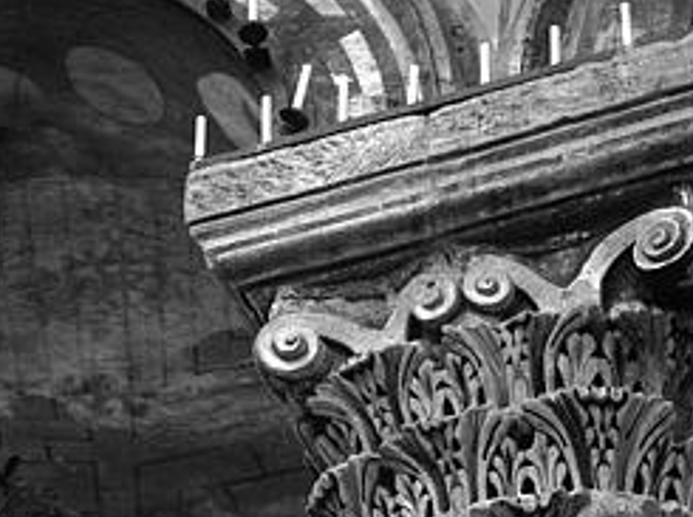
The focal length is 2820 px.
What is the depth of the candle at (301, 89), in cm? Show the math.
Edge pixels: (308, 62), (296, 110)
Actual size ≈ 11.4 cm
Apparent size = √((308 − 296)² + (110 − 62)²) = 49 px
Depth = focal length × actual size ÷ apparent size = 2820 × 11.4 ÷ 49 = 656.1 cm
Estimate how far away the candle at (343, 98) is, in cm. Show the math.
Edge pixels: (342, 74), (343, 122)
Actual size ≈ 11.1 cm
Apparent size = √((343 − 342)² + (122 − 74)²) = 48 px
Depth = focal length × actual size ÷ apparent size = 2820 × 11.1 ÷ 48 = 652.1 cm
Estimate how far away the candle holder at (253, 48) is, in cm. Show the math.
Edge pixels: (252, 19), (260, 71)
Actual size ≈ 12.4 cm
Apparent size = √((260 − 252)² + (71 − 19)²) = 53 px
Depth = focal length × actual size ÷ apparent size = 2820 × 12.4 ÷ 53 = 659.8 cm
